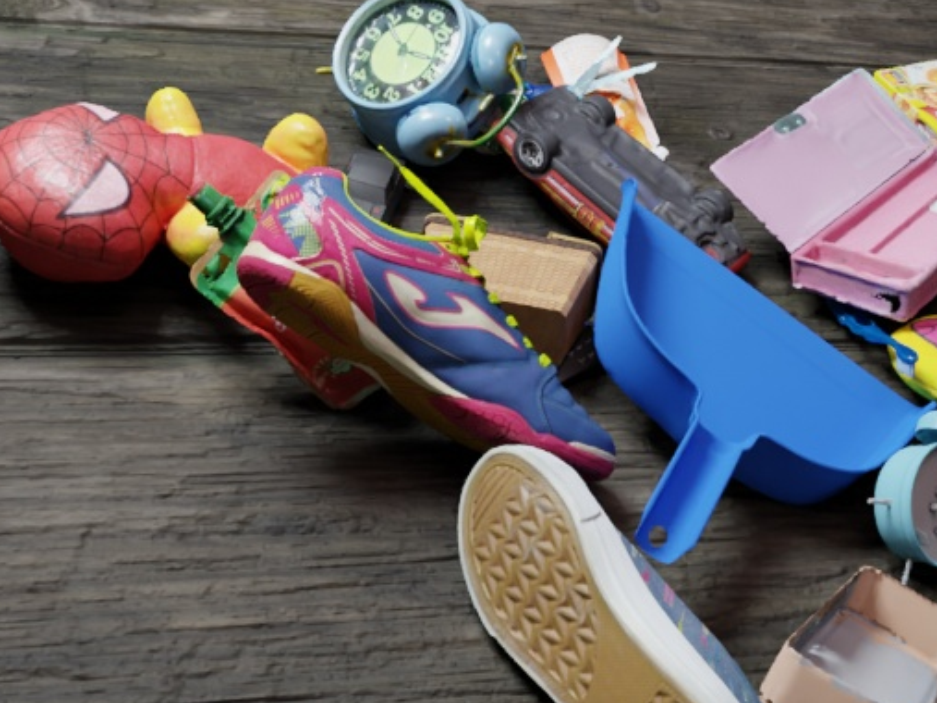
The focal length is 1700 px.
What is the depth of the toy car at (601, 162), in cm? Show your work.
Edge pixels: (521, 102), (739, 272)
Real span across the line of sight ≈ 18.8 cm
Apparent span = √((739 - 521)² + (272 - 102)²) = 276 px
Distance = focal length × real span / apparent span = 1700 × 18.8 / 276 = 115.8 cm
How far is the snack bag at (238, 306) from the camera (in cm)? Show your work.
Edge pixels: (262, 184), (356, 405)
Real span across the line of sight ≈ 13.7 cm
Apparent span = √((356 - 262)² + (405 - 184)²) = 240 px
Distance = focal length × real span / apparent span = 1700 × 13.7 / 240 = 97.0 cm
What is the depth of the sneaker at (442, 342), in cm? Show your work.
Edge pixels: (251, 212), (614, 461)
Real span across the line of sight ≈ 24.3 cm
Apparent span = √((614 - 251)² + (461 - 212)²) = 440 px
Distance = focal length × real span / apparent span = 1700 × 24.3 / 440 = 93.9 cm
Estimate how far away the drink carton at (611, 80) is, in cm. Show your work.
Edge pixels: (541, 61), (668, 149)
Real span across the line of sight ≈ 11.5 cm
Apparent span = √((668 - 541)² + (149 - 61)²) = 155 px
Distance = focal length × real span / apparent span = 1700 × 11.5 / 155 = 126.1 cm
